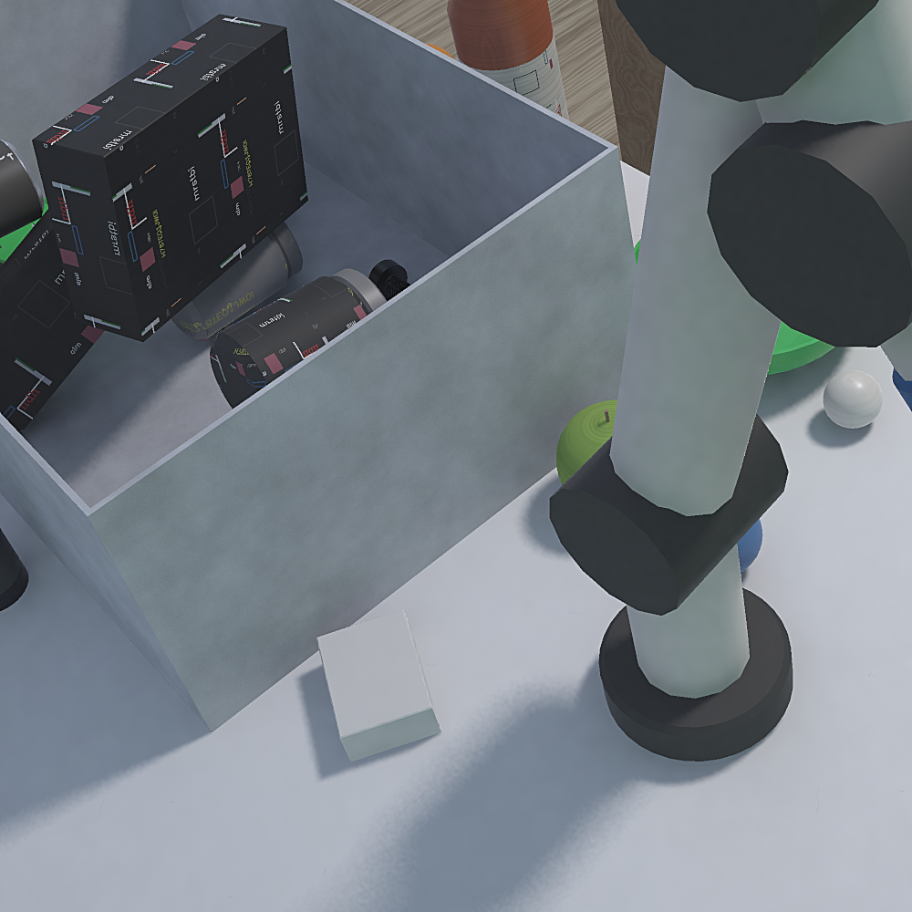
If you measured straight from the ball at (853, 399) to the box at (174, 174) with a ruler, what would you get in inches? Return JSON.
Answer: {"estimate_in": 19.3}
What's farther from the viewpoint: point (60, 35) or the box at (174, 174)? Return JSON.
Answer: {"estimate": "point (60, 35)"}
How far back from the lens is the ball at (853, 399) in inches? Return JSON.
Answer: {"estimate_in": 42.0}
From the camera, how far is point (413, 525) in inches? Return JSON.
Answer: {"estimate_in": 41.6}
